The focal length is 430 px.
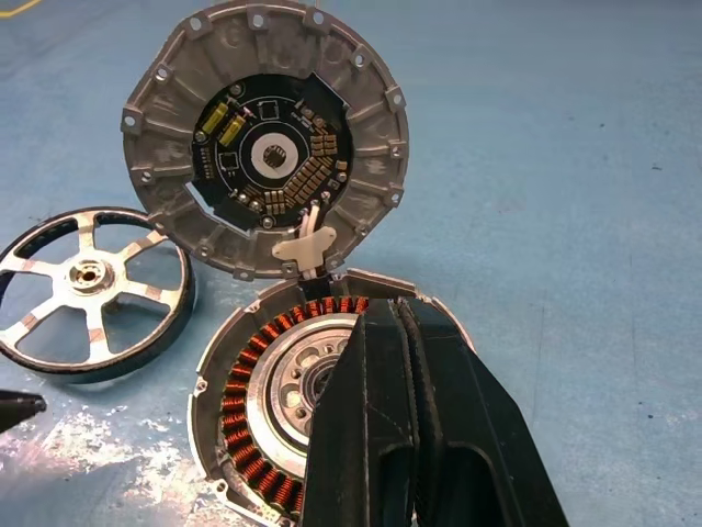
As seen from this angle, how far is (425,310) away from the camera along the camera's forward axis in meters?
0.09

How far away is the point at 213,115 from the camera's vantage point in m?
0.14

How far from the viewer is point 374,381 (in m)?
0.07

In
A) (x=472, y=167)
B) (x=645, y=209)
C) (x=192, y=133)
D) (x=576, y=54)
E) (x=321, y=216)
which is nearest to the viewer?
(x=192, y=133)

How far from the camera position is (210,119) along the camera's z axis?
13.8 centimetres

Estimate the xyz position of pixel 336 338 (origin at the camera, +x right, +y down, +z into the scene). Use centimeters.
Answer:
(-0.4, 2.8, 16.4)

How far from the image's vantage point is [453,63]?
0.35m

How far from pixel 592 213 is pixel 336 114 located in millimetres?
158

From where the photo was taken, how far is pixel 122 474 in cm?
16.9

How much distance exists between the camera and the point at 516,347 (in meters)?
0.18

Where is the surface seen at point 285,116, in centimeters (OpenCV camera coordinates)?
(-2.0, -4.9, 14.4)

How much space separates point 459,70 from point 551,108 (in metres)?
0.08

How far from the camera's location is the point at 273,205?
0.519 ft

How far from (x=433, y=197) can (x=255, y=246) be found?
0.12 metres

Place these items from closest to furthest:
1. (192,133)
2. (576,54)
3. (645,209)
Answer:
(192,133), (645,209), (576,54)

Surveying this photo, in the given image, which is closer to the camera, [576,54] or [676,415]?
[676,415]

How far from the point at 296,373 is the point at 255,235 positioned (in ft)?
0.17

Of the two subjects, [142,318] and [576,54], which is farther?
[576,54]

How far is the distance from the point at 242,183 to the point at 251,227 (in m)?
0.02

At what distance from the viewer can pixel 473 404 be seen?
0.214 feet

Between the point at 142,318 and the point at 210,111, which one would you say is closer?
the point at 210,111

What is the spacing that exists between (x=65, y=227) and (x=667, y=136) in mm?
343

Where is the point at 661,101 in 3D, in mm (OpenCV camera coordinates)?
(207, -107, 281)
